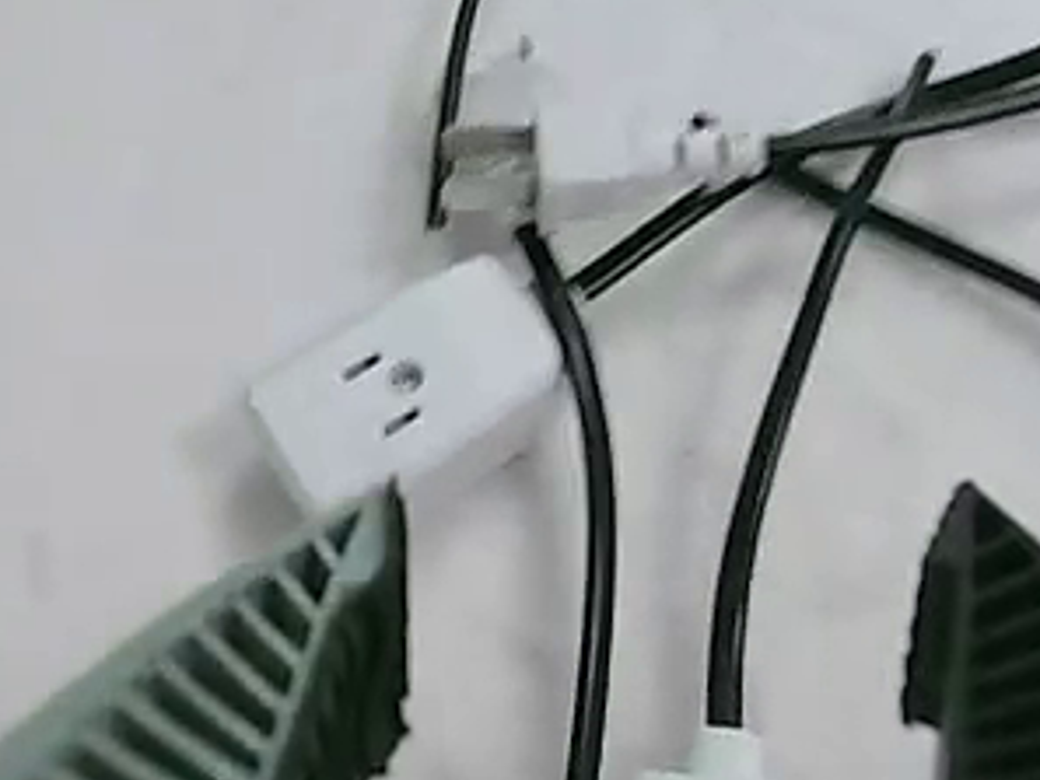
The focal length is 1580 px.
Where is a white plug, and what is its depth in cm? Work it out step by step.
Position in the image: (432, 386)
Endpoints: (286, 477), (544, 322)
Apparent size = √((544 - 286)² + (477 - 322)²) = 301 px
Actual size ≈ 4.7 cm
Distance = focal length × actual size / apparent size = 1580 × 4.7 / 301 = 24.7 cm
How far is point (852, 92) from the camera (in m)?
0.288
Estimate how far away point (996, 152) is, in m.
0.278
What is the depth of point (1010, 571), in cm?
11.7
